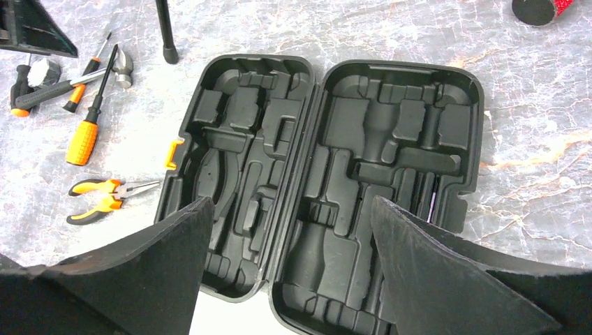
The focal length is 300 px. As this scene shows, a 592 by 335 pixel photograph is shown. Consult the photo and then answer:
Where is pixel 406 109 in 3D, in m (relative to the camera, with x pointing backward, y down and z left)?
(-0.272, -0.053, -0.101)

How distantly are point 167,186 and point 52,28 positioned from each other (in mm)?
268

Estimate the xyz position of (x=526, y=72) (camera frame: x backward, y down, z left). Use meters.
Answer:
(-0.266, -0.086, -0.207)

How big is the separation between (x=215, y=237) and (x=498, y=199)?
0.267 metres

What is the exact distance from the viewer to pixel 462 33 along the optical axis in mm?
293

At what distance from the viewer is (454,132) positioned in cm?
25.4

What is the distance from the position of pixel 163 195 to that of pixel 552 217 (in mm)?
364

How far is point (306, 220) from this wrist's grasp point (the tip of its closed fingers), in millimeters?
150

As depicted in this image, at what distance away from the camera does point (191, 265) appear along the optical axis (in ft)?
0.385

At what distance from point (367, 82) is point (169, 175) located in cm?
23.7

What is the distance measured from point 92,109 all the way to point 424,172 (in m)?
0.447

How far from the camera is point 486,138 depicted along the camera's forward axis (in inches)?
10.48

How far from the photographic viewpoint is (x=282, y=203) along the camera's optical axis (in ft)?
0.939

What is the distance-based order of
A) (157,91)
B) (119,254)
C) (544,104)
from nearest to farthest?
1. (119,254)
2. (544,104)
3. (157,91)

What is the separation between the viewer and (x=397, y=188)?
263 mm

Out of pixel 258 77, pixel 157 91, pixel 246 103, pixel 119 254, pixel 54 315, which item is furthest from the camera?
pixel 157 91

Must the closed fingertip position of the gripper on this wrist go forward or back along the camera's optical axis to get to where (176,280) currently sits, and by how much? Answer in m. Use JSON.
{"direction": "back", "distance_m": 0.046}

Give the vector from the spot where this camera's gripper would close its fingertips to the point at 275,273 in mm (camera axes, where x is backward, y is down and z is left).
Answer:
(-123, 77, 16)

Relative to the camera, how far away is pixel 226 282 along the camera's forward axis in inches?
12.32

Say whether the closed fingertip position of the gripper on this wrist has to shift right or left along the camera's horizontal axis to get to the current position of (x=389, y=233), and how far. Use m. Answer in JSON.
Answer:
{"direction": "right", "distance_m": 0.039}

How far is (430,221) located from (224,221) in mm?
199

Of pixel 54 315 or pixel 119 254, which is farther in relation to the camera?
pixel 119 254

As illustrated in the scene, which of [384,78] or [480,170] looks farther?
[384,78]

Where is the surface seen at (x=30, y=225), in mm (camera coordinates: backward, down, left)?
(-454, 86, 402)

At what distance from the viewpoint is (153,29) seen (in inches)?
17.84

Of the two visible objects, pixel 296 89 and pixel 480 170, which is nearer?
pixel 480 170

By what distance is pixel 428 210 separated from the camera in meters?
0.247
